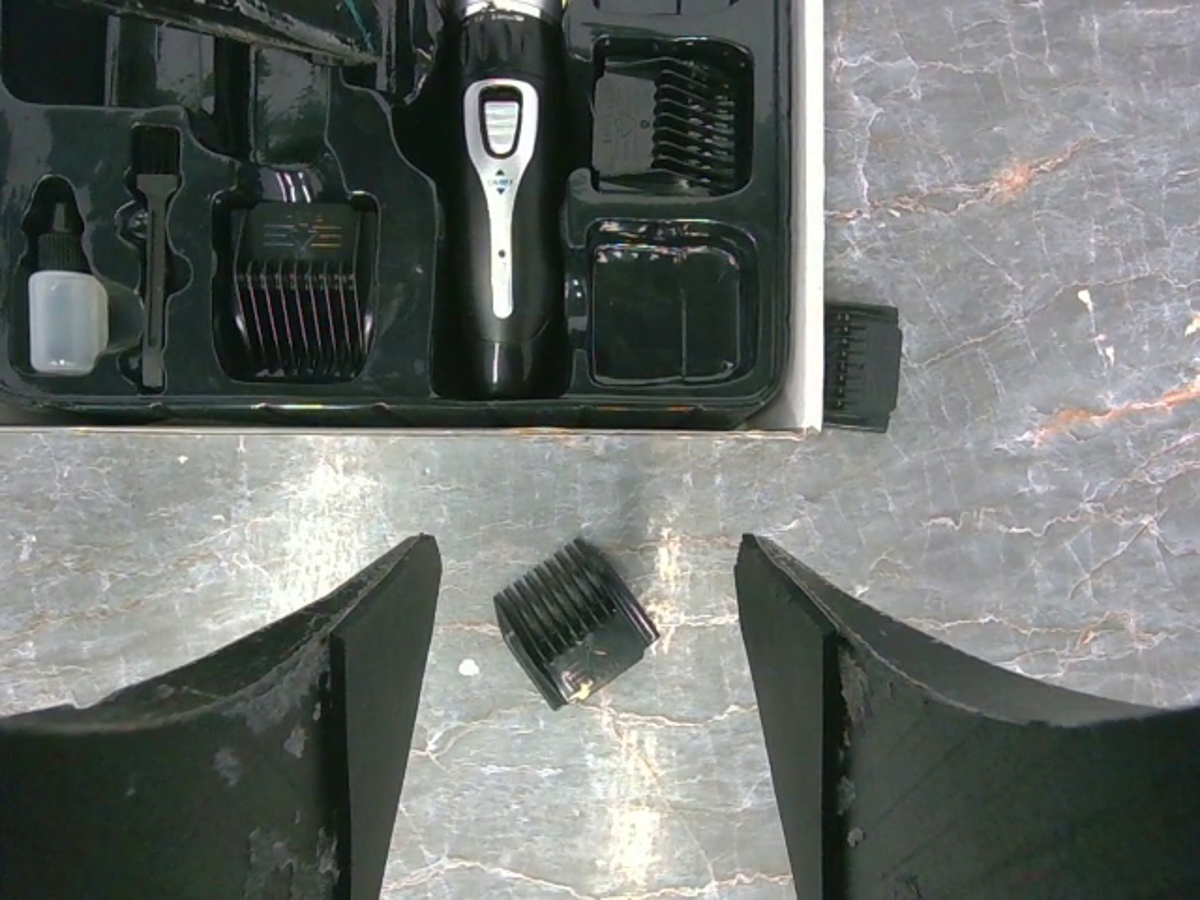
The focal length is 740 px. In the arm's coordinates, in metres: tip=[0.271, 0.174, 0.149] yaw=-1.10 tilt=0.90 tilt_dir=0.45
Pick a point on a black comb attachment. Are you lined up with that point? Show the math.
Black comb attachment: pixel (576, 629)
Where the gripper would land if it went straight down: (584, 519)
Offset right in the image ≈ -0.003 m
Offset up in the image ≈ -0.041 m
Image right, in the arm's axes = (cos(yaw), sin(yaw)) = (cos(-1.10), sin(-1.10)) = (0.454, -0.891)
Image up, in the arm's axes = (-sin(yaw), cos(yaw)) = (0.891, 0.454)
Move = offset right · image right + offset up · image up = -0.003 · (0.454, -0.891) + (-0.041) · (0.891, 0.454) = (-0.038, -0.016) m
Target = tip + move = (0.271, 0.174) + (-0.038, -0.016) = (0.233, 0.158) m
Length of the move = √((-0.038)² + (-0.016)²) = 0.041 m
Lined up (within 0.02 m)? 0.041 ≥ 0.02, so no
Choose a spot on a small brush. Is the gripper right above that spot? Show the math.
Small brush: pixel (156, 141)
Where the gripper would land if it went straight down: (584, 519)
Offset right in the image ≈ -0.134 m
Offset up in the image ≈ 0.122 m
Image right, in the arm's axes = (cos(yaw), sin(yaw)) = (cos(-1.10), sin(-1.10)) = (0.454, -0.891)
Image up, in the arm's axes = (-sin(yaw), cos(yaw)) = (0.891, 0.454)
Move = offset right · image right + offset up · image up = -0.134 · (0.454, -0.891) + 0.122 · (0.891, 0.454) = (0.048, 0.175) m
Target = tip + move = (0.271, 0.174) + (0.048, 0.175) = (0.319, 0.349) m
Length of the move = √(0.048² + 0.175²) = 0.181 m
Lined up (within 0.02 m)? 0.181 ≥ 0.02, so no
